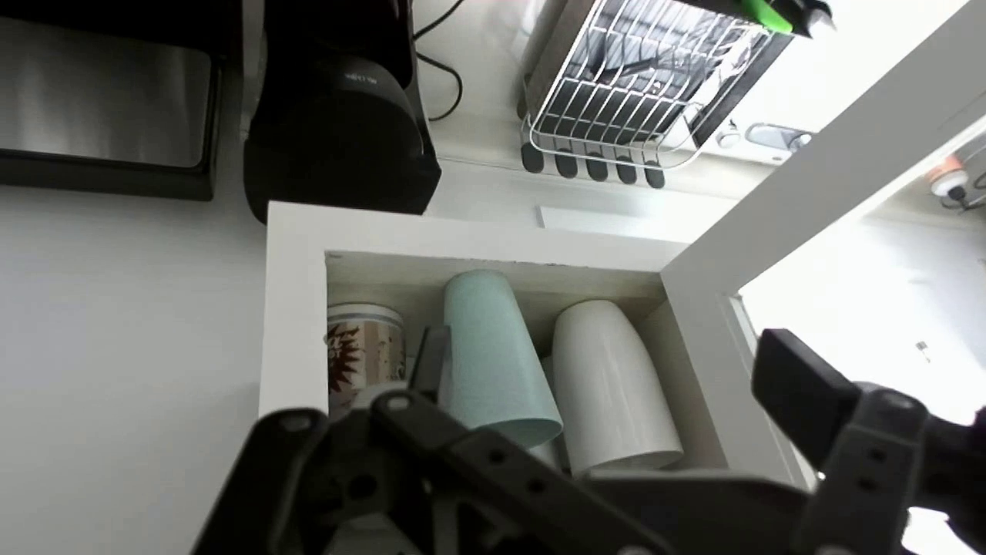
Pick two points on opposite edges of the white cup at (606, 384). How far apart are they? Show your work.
Actual size ≈ 14.8 cm
Endpoints: (585, 301), (626, 458)
Size in pixels = √((626 − 585)² + (458 − 301)²) = 162 px
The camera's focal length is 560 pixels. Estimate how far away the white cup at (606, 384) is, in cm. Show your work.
Depth = focal length × actual size / size in pixels = 560 × 14.8 / 162 = 51.2 cm
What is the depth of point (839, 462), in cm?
9.0
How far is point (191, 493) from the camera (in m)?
0.581
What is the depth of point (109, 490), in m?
0.559
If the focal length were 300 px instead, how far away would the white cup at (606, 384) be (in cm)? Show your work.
Depth = focal length × actual size / size in pixels = 300 × 14.8 / 162 = 27.4 cm
